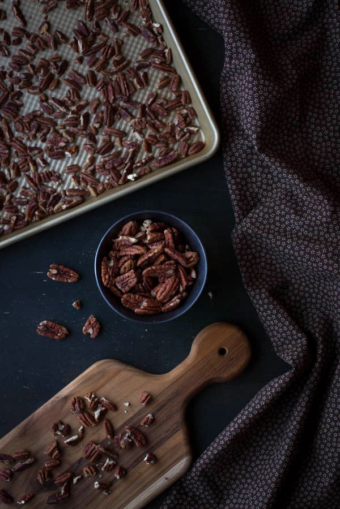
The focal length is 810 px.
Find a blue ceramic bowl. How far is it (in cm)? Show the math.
Location: (188, 240)
Edges: (107, 231), (196, 300)
Span in the image = √((196 − 107)² + (300 − 231)²) = 113 px
True span ≈ 11.4 cm
Distance = focal length × true span ÷ span in the image = 810 × 11.4 ÷ 113 = 81.7 cm
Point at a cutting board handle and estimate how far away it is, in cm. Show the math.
Location: (212, 358)
Edges: (181, 385), (243, 332)
Span in the image = √((243 − 181)² + (385 − 332)²) = 82 px
True span ≈ 8.5 cm
Distance = focal length × true span ÷ span in the image = 810 × 8.5 ÷ 82 = 84.0 cm
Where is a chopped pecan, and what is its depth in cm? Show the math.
Location: (62, 274)
Edges: (49, 270), (79, 278)
Span in the image = √((79 − 49)² + (278 − 270)²) = 31 px
True span ≈ 3.3 cm
Distance = focal length × true span ÷ span in the image = 810 × 3.3 ÷ 31 = 86.2 cm
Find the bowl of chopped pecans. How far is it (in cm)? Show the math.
Location: (150, 267)
Edges: (126, 216), (174, 318)
Span in the image = √((174 − 126)² + (318 − 216)²) = 113 px
True span ≈ 11.4 cm
Distance = focal length × true span ÷ span in the image = 810 × 11.4 ÷ 113 = 81.7 cm
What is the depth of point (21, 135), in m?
0.839
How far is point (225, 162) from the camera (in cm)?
84.2
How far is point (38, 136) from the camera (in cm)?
83.9
